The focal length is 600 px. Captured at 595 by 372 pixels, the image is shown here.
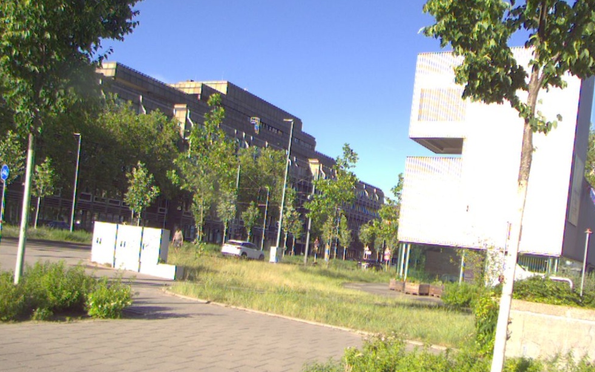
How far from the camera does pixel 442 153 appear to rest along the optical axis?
129 ft

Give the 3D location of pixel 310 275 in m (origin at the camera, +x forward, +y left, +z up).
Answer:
(31.15, -0.71, -4.54)

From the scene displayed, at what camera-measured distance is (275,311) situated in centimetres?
1120

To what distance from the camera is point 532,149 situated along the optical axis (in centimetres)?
516

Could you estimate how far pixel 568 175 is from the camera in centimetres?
3063

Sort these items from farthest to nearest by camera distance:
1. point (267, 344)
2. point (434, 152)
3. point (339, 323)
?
1. point (434, 152)
2. point (339, 323)
3. point (267, 344)

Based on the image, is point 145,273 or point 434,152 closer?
point 145,273

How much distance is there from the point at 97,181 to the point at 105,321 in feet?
223

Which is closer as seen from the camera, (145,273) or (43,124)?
(43,124)

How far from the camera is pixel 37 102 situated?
9.30 meters

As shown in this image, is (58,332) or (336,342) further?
(336,342)

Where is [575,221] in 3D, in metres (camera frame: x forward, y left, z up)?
(32.68, -15.74, -1.87)

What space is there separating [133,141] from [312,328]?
74789mm

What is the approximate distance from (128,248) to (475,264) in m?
14.1

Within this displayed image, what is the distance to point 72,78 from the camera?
30.8 feet

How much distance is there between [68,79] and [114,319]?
3.52m

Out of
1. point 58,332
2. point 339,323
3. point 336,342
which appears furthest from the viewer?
point 339,323

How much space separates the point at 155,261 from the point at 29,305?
1038 cm

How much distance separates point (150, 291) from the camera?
1334 centimetres

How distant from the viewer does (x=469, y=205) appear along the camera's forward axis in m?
33.4

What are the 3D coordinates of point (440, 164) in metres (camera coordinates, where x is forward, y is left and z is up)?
(34.71, -8.36, 1.18)

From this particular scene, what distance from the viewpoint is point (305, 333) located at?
923 centimetres

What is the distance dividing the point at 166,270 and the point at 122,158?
6329 cm
